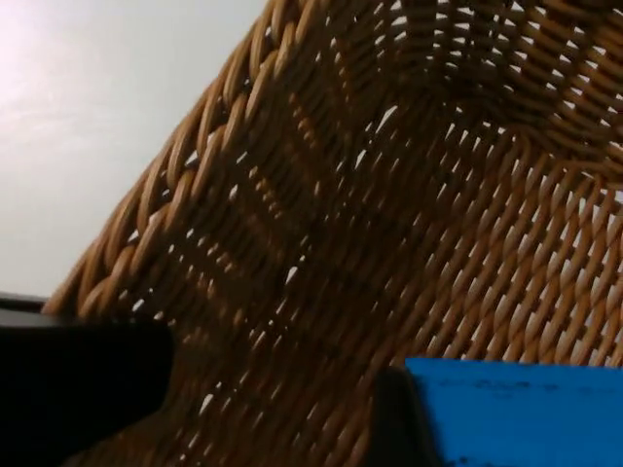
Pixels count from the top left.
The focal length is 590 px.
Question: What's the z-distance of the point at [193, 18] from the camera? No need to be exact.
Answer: Looks like 14 inches.

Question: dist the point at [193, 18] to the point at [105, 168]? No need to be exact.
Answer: Approximately 4 inches.

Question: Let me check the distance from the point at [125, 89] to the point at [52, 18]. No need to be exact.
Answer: roughly 3 inches

